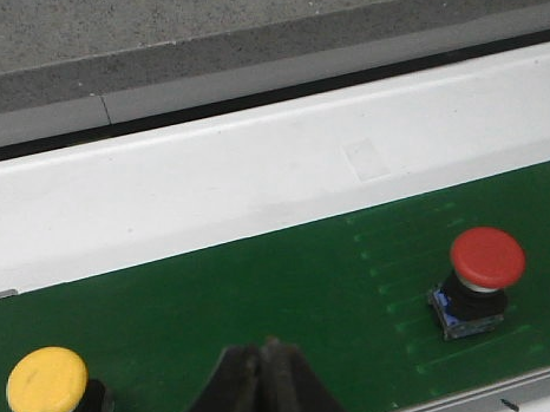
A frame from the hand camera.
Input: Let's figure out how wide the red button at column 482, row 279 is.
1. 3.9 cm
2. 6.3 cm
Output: 1
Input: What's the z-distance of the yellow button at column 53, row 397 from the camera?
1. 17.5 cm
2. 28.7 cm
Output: 2
